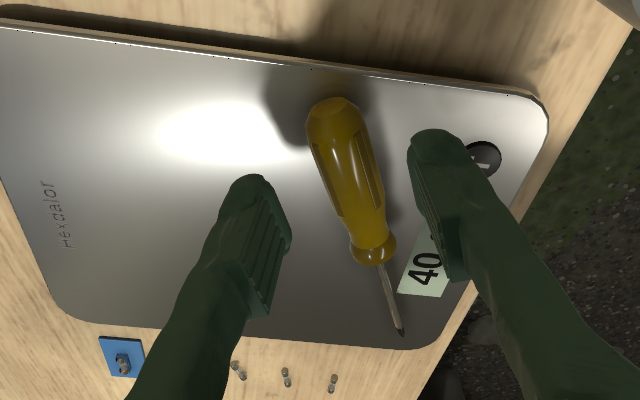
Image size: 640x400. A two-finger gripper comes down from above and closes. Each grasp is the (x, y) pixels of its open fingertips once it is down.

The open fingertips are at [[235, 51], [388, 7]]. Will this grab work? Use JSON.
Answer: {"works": false, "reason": "misses"}

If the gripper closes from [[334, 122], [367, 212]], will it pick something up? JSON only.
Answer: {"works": false, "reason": "too_narrow"}

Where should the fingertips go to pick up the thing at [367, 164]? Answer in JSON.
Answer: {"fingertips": [[302, 190], [408, 164]]}

